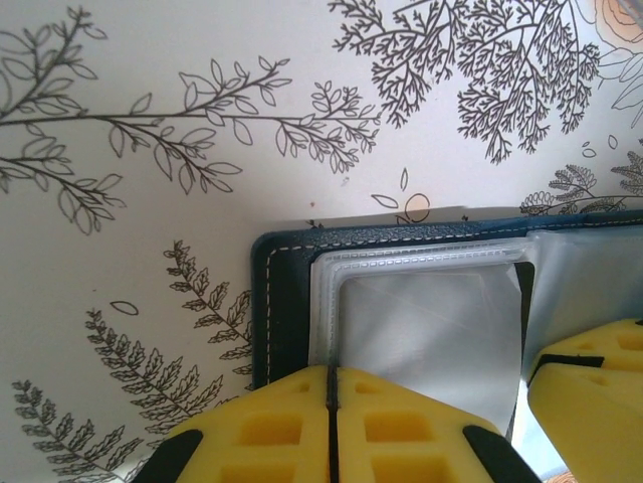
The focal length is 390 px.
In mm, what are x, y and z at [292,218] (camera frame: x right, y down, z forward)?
(-7, -5, 84)

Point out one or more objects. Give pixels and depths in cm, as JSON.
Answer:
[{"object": "pale card", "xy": [432, 342], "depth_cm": 10.3}]

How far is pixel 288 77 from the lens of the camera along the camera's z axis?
75 millimetres

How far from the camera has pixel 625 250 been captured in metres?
0.127

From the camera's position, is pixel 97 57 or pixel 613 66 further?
pixel 613 66

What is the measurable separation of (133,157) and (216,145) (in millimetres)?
15

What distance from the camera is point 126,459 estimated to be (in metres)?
0.084

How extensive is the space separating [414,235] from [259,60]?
52 millimetres

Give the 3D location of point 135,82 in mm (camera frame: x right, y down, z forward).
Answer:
(-32, -27, 65)

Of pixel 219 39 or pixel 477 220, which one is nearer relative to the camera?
pixel 219 39

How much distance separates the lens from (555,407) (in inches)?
4.17

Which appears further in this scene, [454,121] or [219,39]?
[454,121]

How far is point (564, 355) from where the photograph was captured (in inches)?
4.43

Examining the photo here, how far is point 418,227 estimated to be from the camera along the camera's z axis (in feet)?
0.317

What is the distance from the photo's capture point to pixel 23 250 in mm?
66

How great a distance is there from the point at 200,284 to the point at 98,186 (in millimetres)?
26

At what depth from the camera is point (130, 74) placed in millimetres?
65

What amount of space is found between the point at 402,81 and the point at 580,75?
0.187 feet
